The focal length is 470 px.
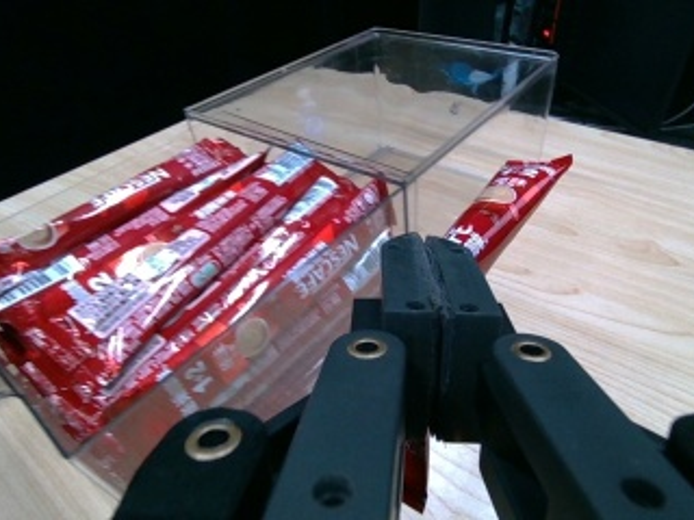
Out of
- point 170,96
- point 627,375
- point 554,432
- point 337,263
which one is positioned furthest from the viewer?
point 170,96

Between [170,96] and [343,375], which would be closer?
[343,375]

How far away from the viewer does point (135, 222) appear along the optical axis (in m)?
0.224

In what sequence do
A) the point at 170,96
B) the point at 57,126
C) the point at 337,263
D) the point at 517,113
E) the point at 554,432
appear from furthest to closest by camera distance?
the point at 170,96 > the point at 57,126 > the point at 517,113 > the point at 337,263 > the point at 554,432

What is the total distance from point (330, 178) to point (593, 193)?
0.249 metres

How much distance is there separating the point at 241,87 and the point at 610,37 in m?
1.613

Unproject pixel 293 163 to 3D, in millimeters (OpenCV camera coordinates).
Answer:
(-25, -47, 233)

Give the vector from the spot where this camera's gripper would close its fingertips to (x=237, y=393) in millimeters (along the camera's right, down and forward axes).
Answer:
(-58, 44, 69)

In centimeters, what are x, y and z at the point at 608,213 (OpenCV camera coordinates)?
(20.2, -3.6, 34.8)

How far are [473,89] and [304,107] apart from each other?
0.423 feet

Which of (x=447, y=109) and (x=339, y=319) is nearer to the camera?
(x=339, y=319)

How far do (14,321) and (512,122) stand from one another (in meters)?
0.261

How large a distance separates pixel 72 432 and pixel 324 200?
12.9cm

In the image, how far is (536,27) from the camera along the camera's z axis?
5.642ft

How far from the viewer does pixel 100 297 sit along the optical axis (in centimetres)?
16.6

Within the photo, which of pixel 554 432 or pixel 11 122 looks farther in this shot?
pixel 11 122

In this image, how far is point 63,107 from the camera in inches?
39.04

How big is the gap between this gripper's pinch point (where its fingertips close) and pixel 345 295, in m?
0.103

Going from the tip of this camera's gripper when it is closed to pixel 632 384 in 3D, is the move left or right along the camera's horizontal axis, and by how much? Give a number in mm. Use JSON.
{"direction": "right", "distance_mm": 133}

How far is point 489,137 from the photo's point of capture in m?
0.257

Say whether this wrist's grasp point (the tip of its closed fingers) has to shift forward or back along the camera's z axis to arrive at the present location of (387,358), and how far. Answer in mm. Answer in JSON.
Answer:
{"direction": "back", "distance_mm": 41}

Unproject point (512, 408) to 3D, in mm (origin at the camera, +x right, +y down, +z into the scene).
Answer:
(23, 21, 64)

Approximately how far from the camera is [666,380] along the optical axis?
0.236m

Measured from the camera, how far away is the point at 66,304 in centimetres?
17.0

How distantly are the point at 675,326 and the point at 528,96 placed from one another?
163 mm

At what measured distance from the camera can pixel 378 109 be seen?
16.59 inches

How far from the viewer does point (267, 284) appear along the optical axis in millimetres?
180
